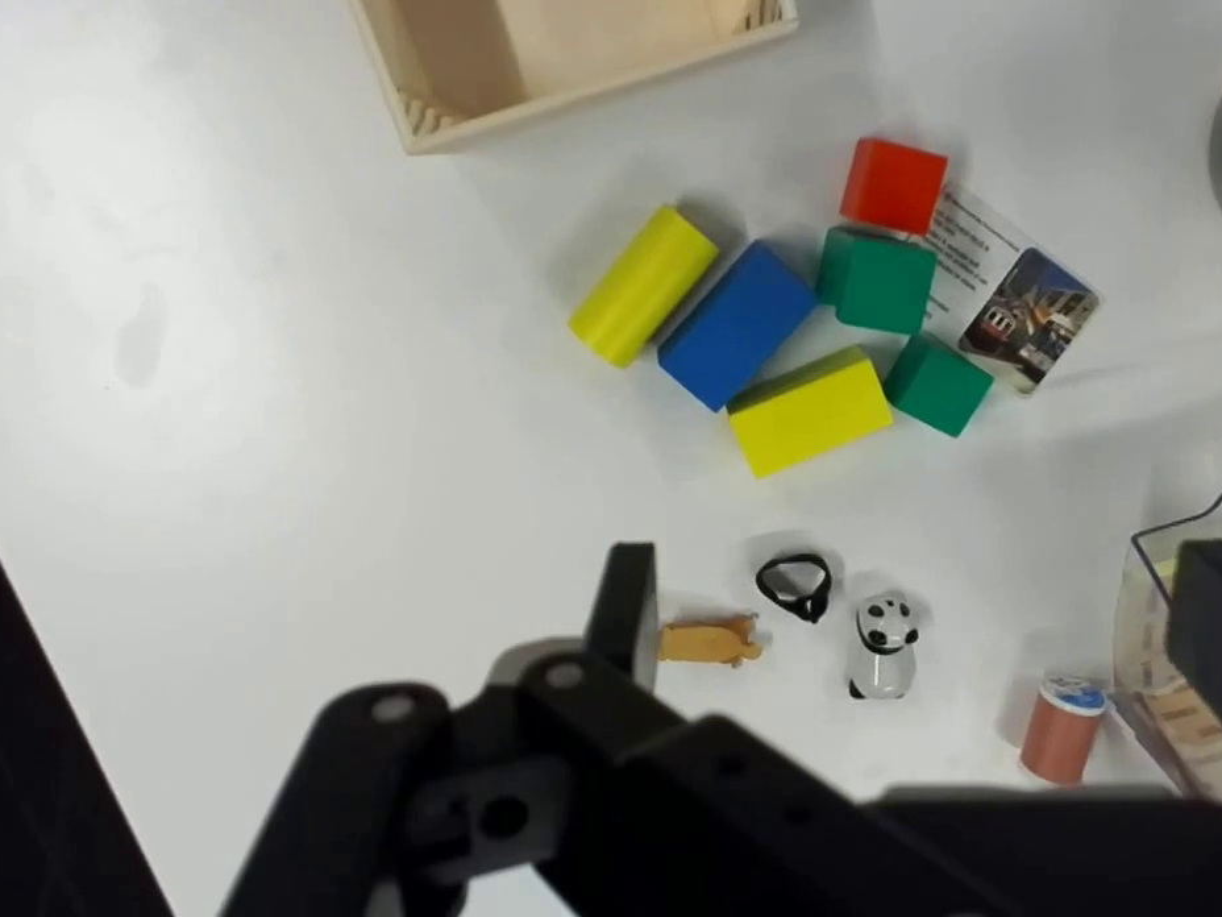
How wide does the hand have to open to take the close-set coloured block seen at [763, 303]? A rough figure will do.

34 mm

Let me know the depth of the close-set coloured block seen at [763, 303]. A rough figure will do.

Looks like 359 mm.

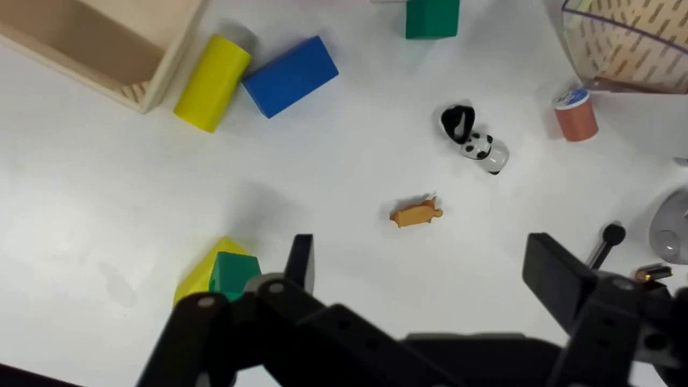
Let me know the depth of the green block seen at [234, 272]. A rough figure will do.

Looks like 263 mm.

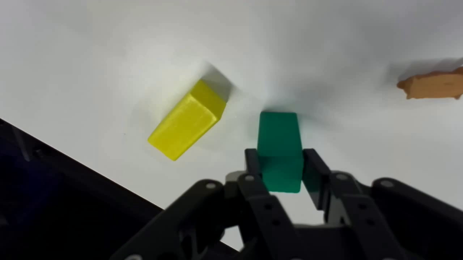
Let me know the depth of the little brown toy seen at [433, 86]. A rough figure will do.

Looks like 173 mm.

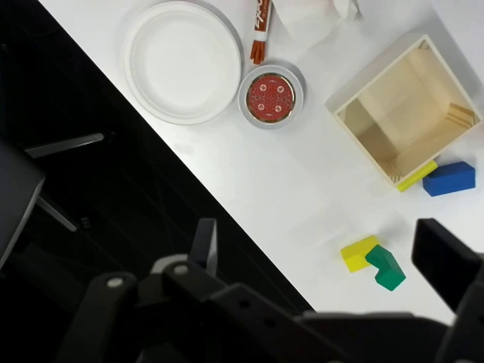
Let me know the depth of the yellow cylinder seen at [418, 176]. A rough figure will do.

Looks like 512 mm.

